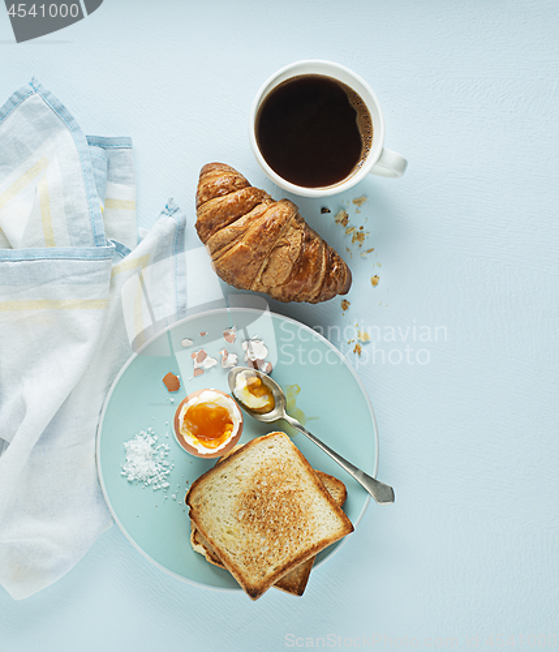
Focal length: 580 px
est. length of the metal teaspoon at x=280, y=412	141 millimeters
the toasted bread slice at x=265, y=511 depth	393 millimeters
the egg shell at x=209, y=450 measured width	46 millimeters
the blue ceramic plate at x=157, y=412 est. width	192 millimeters
